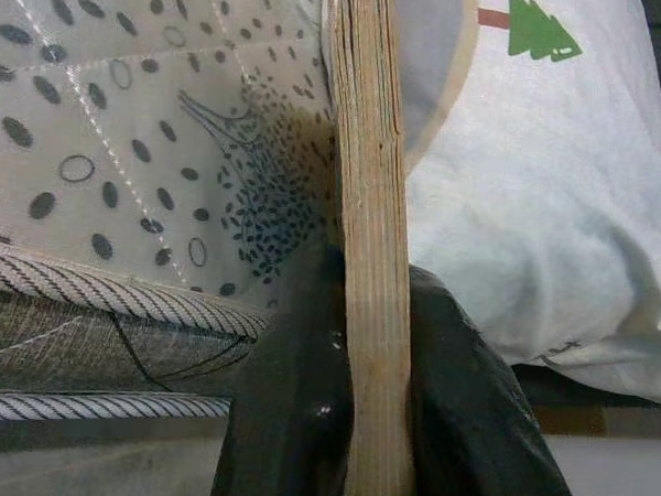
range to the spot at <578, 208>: 21.8 centimetres
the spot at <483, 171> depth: 21.0 centimetres
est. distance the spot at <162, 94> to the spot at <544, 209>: 17.4 centimetres
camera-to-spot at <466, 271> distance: 21.5 centimetres
